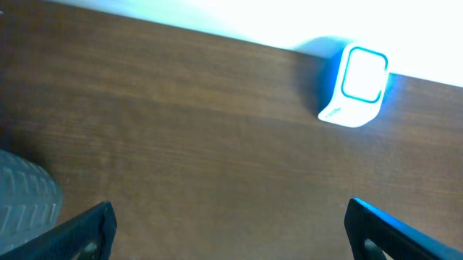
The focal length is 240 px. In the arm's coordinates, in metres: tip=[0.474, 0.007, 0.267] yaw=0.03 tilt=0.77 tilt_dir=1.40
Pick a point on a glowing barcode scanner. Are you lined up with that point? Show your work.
Glowing barcode scanner: pixel (359, 67)
Where the gripper would land if lowered straight down: (196, 205)
Offset right in the image ≈ 0.249 m
Offset up in the image ≈ 0.219 m
Image right, in the arm's axes = (cos(yaw), sin(yaw)) = (cos(0.03), sin(0.03)) = (1.000, 0.030)
Image up, in the arm's axes = (-sin(yaw), cos(yaw)) = (-0.030, 1.000)
Move = offset right × image right + offset up × image up = 0.249 × (1.000, 0.030) + 0.219 × (-0.030, 1.000) = (0.242, 0.226) m
New position = tip + move = (0.474, 0.007) + (0.242, 0.226) = (0.716, 0.233) m
Length of the move = √(0.242² + 0.226²) = 0.331 m
Lined up (within 0.02 m)? 0.331 ≥ 0.02, so no
